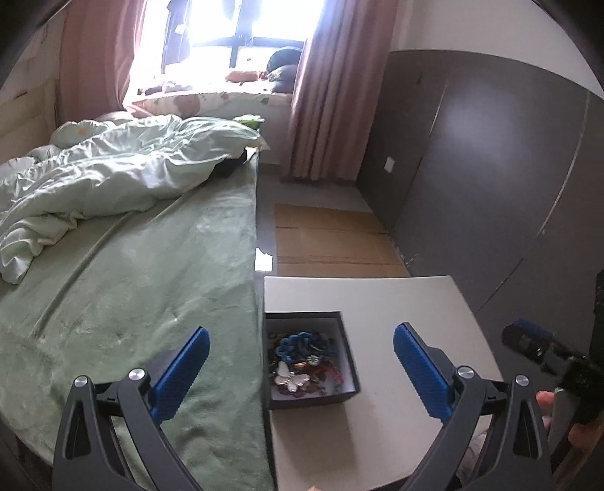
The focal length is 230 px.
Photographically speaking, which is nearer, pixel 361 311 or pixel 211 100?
pixel 361 311

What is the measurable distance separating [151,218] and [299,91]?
1267 mm

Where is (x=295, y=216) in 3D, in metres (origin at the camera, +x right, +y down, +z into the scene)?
(-0.036, -0.250, 1.376)

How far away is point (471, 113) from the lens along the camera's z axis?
2.096ft

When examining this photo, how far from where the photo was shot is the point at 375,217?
1.53 meters

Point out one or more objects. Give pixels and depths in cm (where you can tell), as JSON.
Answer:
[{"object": "black open box", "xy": [340, 340], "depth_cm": 28.5}, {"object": "dark wardrobe wall", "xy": [491, 170], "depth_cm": 61.1}, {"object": "green sheet", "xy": [125, 279], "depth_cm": 33.7}, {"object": "cream table", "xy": [396, 302], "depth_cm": 41.4}, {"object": "crumpled pale duvet", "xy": [102, 170]}]

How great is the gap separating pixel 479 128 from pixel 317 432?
1092 millimetres

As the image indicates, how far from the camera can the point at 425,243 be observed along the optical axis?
3.423 ft

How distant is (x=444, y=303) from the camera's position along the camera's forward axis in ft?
1.40

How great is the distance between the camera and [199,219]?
0.50 metres

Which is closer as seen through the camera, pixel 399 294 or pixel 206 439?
pixel 206 439

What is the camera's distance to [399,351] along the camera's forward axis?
0.338 feet

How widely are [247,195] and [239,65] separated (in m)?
2.16

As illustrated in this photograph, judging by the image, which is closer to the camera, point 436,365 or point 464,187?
point 436,365

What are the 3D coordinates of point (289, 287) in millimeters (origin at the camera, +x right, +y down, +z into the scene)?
(-22, 50, 402)

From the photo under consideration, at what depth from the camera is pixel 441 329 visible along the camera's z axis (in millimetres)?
378

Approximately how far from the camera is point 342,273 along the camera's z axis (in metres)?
1.09

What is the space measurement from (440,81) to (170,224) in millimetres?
1321
